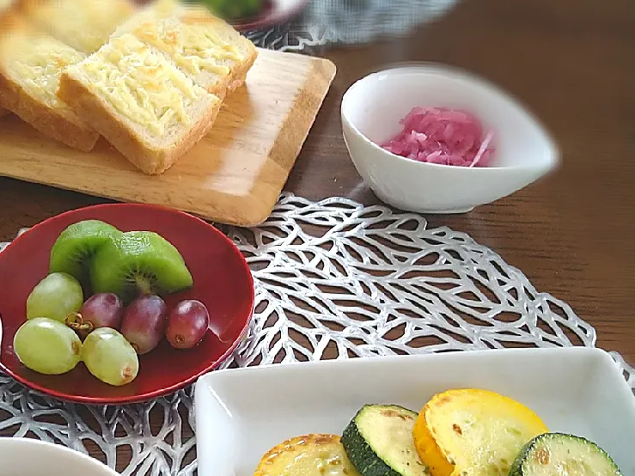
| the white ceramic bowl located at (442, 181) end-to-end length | 4.6 in |
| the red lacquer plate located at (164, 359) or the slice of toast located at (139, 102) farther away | the slice of toast |
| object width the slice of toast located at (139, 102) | 2.2 in |
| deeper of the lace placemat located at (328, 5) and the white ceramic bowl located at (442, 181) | the lace placemat |
